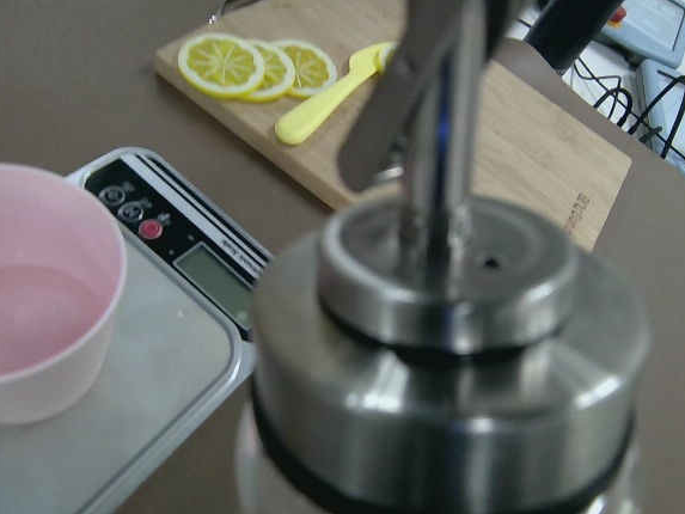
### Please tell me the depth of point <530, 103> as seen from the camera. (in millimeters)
477mm

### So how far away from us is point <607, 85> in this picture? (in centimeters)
75.7cm

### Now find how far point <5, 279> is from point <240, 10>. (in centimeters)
28.0cm

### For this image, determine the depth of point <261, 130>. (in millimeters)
369mm

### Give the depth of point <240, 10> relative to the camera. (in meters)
0.424m

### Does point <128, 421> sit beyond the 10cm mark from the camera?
yep

